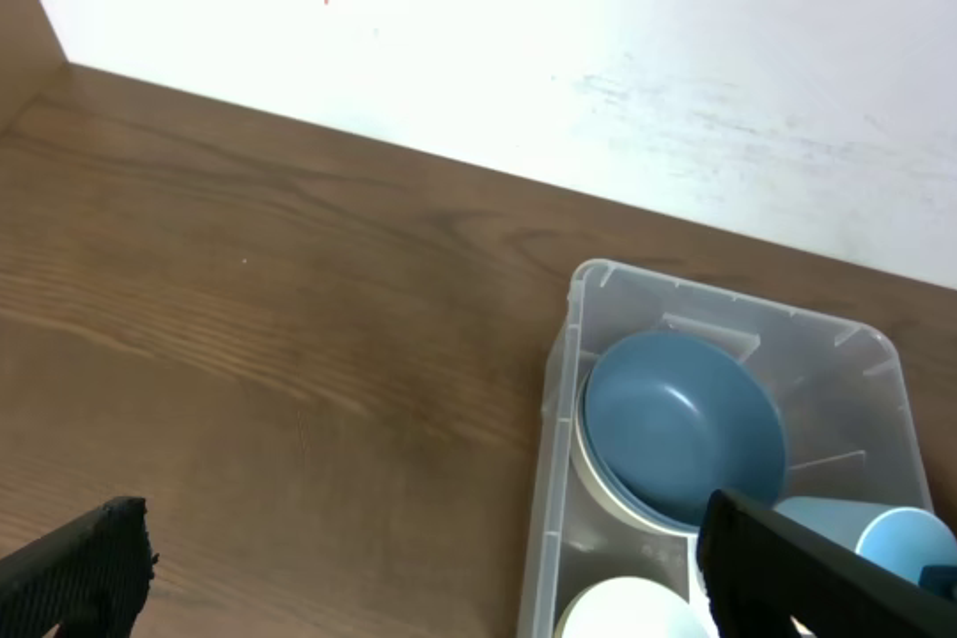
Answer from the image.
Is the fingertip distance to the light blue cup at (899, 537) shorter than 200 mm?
nope

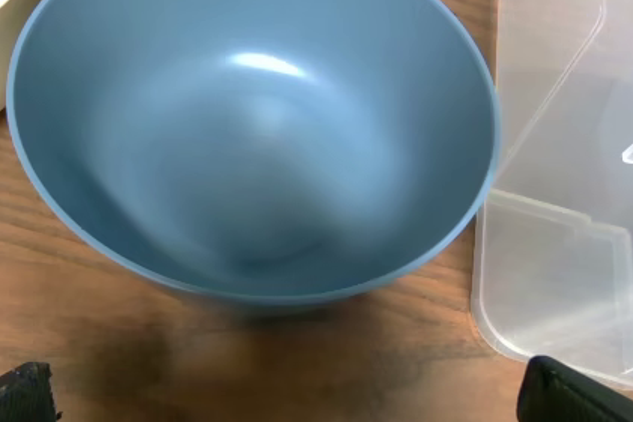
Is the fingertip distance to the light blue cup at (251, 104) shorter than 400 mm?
yep

